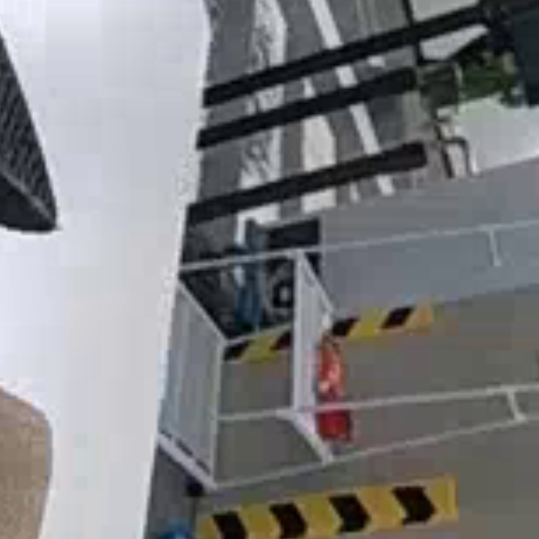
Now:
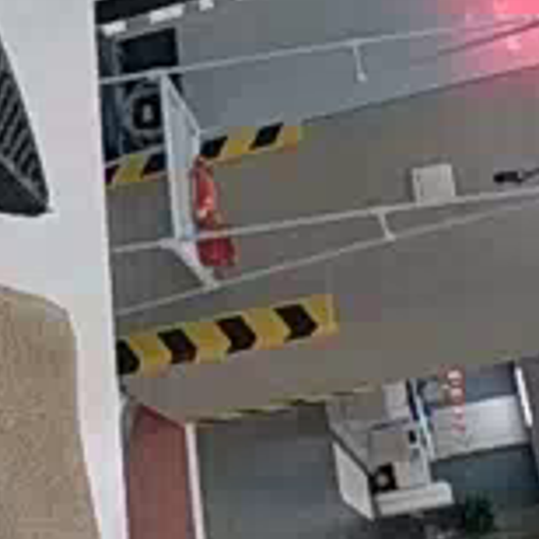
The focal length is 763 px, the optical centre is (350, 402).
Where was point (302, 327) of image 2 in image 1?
[420, 511]
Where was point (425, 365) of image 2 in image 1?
out of view
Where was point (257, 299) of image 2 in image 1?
[374, 478]
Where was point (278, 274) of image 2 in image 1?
[398, 452]
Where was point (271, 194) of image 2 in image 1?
[397, 372]
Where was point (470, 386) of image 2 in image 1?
out of view
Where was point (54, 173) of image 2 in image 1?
[101, 278]
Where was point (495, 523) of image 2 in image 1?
out of view
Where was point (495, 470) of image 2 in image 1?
out of view
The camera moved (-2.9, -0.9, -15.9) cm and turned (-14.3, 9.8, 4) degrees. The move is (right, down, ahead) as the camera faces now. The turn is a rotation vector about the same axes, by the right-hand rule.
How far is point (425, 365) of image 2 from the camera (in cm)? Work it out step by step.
In image 1: out of view, so can't triangulate
Depth by eye ~ 282.3 cm
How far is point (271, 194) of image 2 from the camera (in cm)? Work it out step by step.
In image 1: (397, 372)
Lens distortion: small
Corrected for the turn = (397, 372) rotated by (14.3, -9.8, -4) degrees = (255, 176)
Shift in y = 176 - 194 = -18 px
Pixels from centre = 176 - 402 = -226 px
Depth = (focal length * move down - pixels from centre * move ahead) / shift = (763 * (-0.9) - (-226) * (-15.9)) / (-18) = (-686.7 - 3593.4) / (-18) = -4280.1 / (-18) = 237.8 cm
